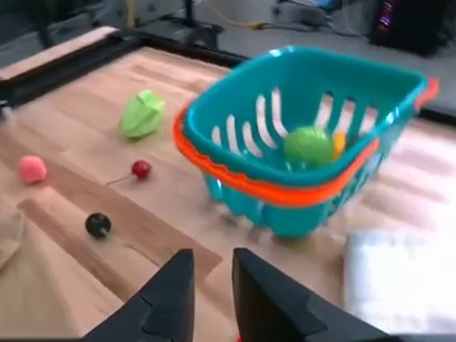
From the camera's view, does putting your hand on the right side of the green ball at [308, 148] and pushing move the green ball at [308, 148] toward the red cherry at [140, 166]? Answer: yes
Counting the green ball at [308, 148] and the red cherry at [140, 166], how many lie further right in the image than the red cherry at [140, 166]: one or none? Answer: one
